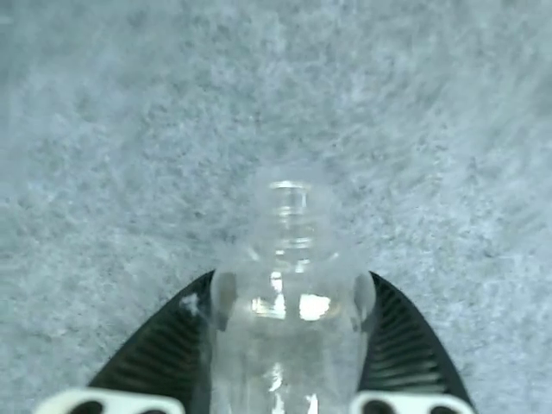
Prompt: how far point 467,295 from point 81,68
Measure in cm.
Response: Looks like 13.9 cm.

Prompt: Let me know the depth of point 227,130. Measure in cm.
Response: Roughly 11.4 cm.

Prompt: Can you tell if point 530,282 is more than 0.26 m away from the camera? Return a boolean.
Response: false

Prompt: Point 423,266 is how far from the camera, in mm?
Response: I'd estimate 129 mm.

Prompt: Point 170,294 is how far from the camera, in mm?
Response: It's about 138 mm away.

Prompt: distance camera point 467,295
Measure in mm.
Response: 133 mm, roughly.

